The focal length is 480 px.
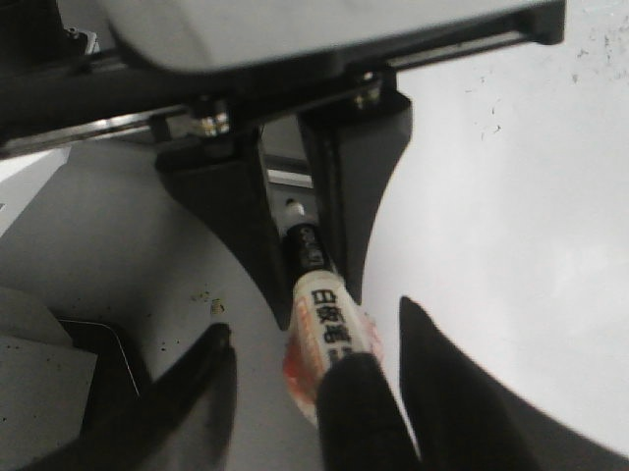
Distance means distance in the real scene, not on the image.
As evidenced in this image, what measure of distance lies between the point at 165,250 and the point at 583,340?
3.091ft

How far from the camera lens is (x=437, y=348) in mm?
94

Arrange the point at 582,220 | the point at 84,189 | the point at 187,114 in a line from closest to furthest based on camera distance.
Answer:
the point at 187,114 < the point at 582,220 < the point at 84,189

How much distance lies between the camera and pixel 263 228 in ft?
0.457

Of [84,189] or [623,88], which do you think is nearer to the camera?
[623,88]

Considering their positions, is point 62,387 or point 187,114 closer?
point 187,114

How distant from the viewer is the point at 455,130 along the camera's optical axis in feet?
1.348

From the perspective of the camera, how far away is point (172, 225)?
1.121 m

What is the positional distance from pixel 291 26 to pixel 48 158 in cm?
35.3

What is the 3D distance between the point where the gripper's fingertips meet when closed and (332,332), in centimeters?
0.9

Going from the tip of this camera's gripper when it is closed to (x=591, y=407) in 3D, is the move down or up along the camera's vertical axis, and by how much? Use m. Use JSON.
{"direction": "down", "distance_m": 0.072}

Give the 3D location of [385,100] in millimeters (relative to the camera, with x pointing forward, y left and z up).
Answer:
(130, -20, 33)

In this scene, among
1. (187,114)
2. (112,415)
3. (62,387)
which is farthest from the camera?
(62,387)

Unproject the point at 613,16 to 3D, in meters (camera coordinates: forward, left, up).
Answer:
(0.340, -0.211, 0.146)

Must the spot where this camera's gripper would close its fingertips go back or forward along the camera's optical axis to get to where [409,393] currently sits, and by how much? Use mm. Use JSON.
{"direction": "back", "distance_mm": 19}

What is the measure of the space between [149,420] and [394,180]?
39.0 centimetres

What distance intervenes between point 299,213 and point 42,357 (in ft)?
1.995

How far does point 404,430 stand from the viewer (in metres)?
0.091

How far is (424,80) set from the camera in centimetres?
45.7

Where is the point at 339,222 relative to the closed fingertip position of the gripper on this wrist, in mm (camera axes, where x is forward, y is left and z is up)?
(31, -6, 33)

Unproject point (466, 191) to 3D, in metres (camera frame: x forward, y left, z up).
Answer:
(0.383, -0.122, 0.026)

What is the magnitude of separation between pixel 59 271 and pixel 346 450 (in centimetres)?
106.9

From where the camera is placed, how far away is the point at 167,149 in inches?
4.88

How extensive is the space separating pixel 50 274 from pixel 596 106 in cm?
101.5

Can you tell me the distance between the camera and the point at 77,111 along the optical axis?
0.355ft

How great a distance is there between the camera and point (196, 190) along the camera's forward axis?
0.126 m

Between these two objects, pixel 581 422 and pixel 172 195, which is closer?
pixel 172 195
